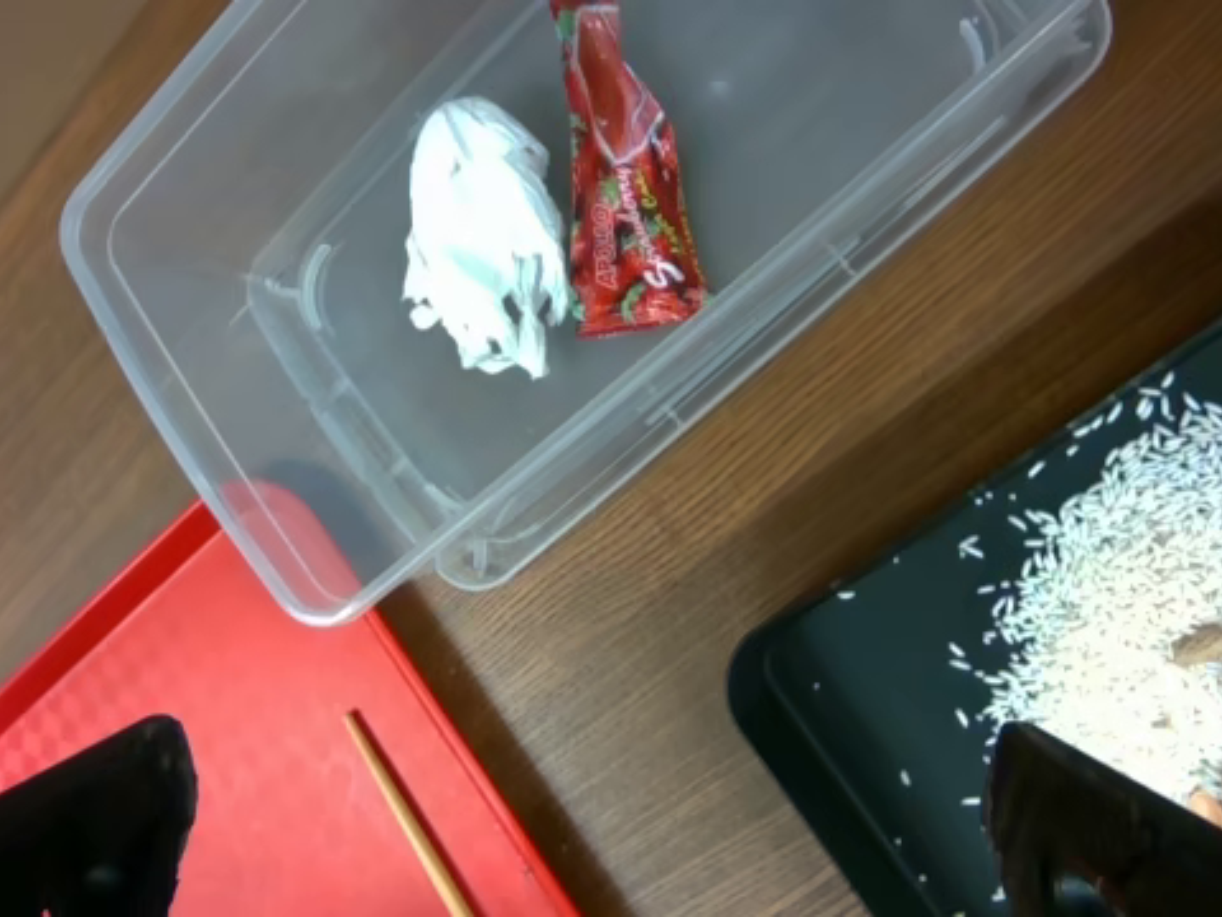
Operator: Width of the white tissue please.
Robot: 0.061 meters.
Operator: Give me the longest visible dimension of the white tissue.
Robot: 0.101 meters.
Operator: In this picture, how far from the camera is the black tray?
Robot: 0.305 meters.
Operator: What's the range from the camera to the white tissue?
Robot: 0.318 meters.
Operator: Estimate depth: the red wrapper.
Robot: 0.311 meters.
